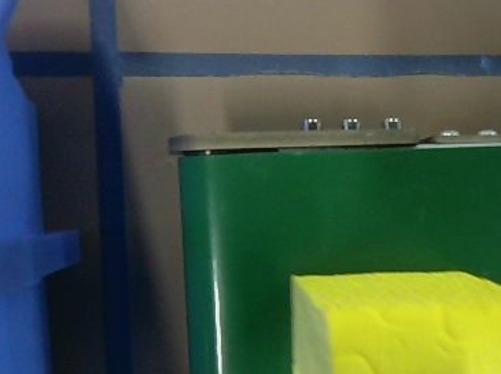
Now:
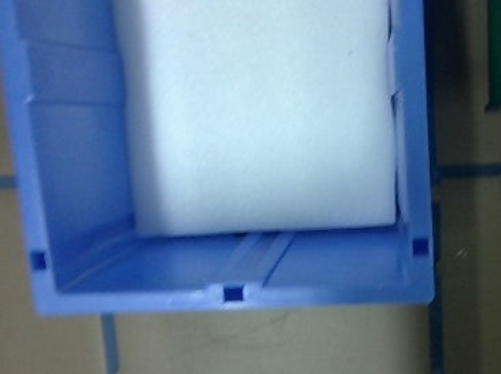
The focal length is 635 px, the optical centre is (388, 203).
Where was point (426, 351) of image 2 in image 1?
out of view
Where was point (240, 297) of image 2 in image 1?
out of view
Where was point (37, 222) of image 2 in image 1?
out of view
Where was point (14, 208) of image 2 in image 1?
out of view
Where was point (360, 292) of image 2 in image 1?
out of view
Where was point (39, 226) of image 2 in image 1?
out of view
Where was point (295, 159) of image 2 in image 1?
out of view
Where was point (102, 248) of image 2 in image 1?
out of view
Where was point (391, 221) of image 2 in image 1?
out of view
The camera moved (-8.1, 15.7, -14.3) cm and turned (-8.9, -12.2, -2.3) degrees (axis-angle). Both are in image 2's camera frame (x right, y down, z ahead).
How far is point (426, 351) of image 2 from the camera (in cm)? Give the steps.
In image 1: out of view, so can't triangulate
Depth ≈ 47.1 cm
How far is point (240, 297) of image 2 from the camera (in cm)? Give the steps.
In image 1: out of view, so can't triangulate
Depth ≈ 32.0 cm
